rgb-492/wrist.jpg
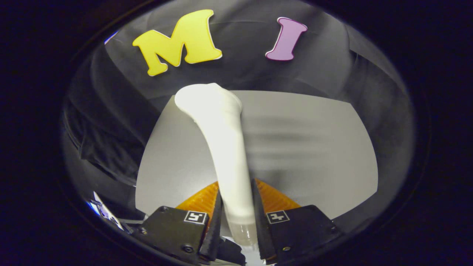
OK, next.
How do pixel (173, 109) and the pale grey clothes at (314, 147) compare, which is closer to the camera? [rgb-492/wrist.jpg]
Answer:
pale grey clothes at (314, 147)
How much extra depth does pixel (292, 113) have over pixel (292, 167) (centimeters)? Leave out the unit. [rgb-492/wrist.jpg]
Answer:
6.6
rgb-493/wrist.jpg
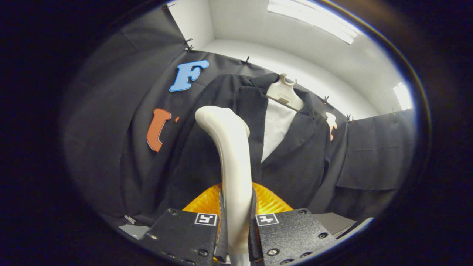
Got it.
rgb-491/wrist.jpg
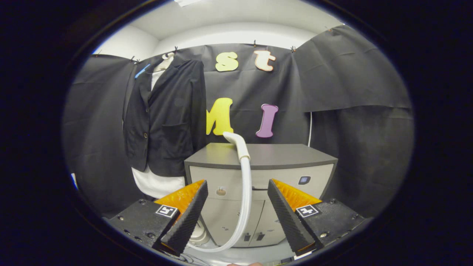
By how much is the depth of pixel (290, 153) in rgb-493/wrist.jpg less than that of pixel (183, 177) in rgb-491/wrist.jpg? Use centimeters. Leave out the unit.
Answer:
18.4
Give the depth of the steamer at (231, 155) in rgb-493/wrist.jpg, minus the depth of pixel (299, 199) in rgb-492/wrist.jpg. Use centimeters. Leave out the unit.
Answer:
-3.0
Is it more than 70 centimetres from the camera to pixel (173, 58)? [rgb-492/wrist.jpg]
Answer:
No.
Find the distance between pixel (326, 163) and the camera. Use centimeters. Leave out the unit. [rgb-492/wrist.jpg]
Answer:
17.4
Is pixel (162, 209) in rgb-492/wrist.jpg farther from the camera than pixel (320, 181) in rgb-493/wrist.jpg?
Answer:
No.
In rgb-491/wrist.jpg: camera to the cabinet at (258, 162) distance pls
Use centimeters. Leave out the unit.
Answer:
34.7
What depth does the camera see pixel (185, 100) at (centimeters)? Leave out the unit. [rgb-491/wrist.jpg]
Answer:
41.2
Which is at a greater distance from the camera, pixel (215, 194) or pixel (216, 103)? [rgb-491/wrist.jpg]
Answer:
pixel (216, 103)
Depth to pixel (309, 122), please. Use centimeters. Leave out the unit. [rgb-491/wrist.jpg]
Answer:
88.5
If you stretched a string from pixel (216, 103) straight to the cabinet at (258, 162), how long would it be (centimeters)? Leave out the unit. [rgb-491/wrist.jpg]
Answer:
65.6
